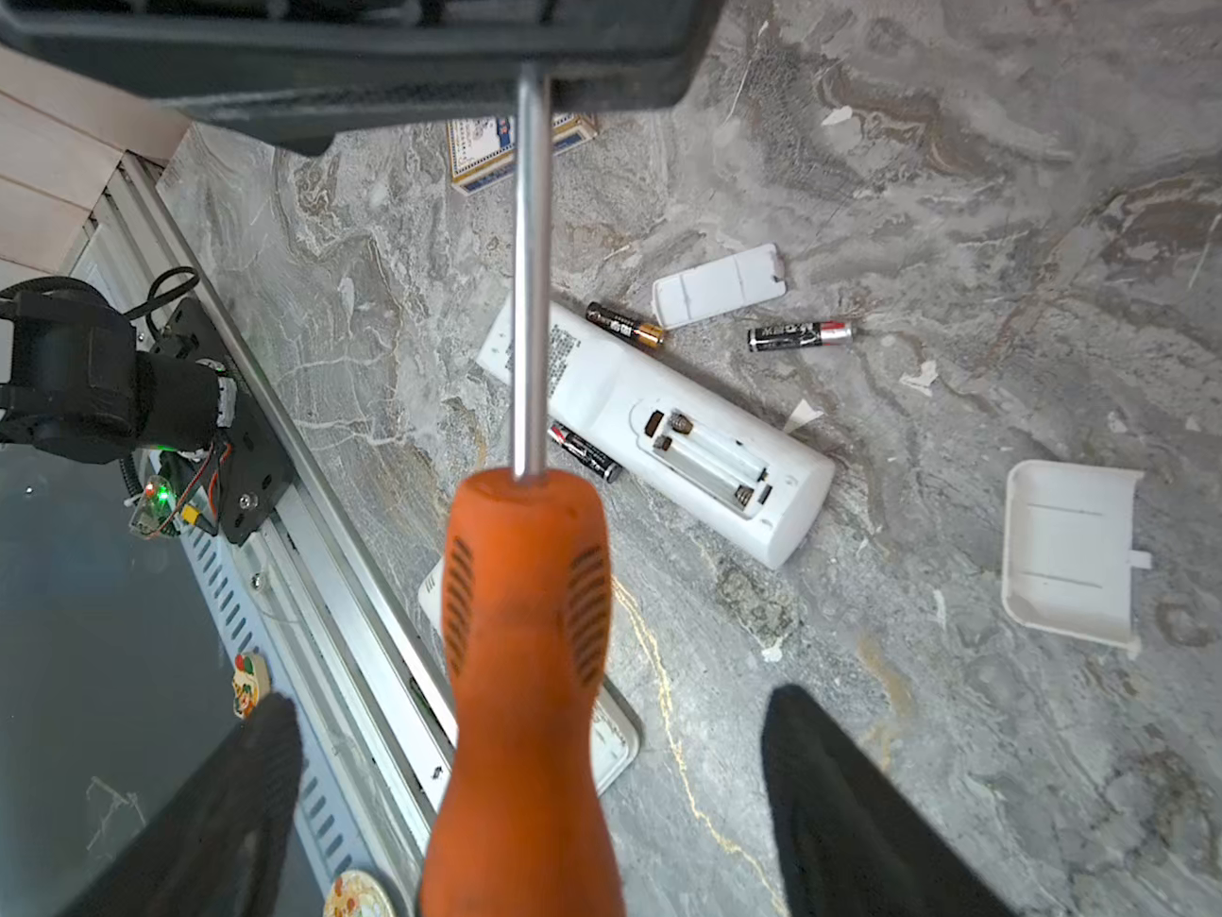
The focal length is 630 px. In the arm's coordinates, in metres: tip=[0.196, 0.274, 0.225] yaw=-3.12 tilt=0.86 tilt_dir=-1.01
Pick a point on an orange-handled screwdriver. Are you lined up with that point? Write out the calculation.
Orange-handled screwdriver: pixel (521, 644)
Going straight down, the gripper lands at: (518, 728)
Offset right in the image ≈ 0.011 m
Offset up in the image ≈ 0.015 m
Image right, in the arm's axes = (cos(yaw), sin(yaw)) = (cos(-3.12), sin(-3.12)) = (-1.000, -0.022)
Image up, in the arm's axes = (-sin(yaw), cos(yaw)) = (0.022, -1.000)
Move = offset right × image right + offset up × image up = 0.011 × (-1.000, -0.022) + 0.015 × (0.022, -1.000) = (-0.011, -0.015) m
New position = tip + move = (0.196, 0.274) + (-0.011, -0.015) = (0.185, 0.259) m
Distance to move = √((-0.011)² + (-0.015)²) = 0.019 m
Lined up (within 0.02 m)? 0.019 < 0.02, so yes
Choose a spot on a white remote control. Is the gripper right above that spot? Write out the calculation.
White remote control: pixel (661, 417)
Going straight down, the gripper lands at: (518, 728)
Offset right in the image ≈ -0.037 m (measured parallel to the ground, though from here the point appears right of the landing spot)
Offset up in the image ≈ 0.075 m
Image right, in the arm's axes = (cos(yaw), sin(yaw)) = (cos(-3.12), sin(-3.12)) = (-1.000, -0.022)
Image up, in the arm's axes = (-sin(yaw), cos(yaw)) = (0.022, -1.000)
Move = offset right × image right + offset up × image up = -0.037 × (-1.000, -0.022) + 0.075 × (0.022, -1.000) = (0.039, -0.074) m
New position = tip + move = (0.196, 0.274) + (0.039, -0.074) = (0.235, 0.200) m
Distance to move = √(0.039² + (-0.074)²) = 0.084 m
Lined up (within 0.02 m)? 0.084 ≥ 0.02, so no
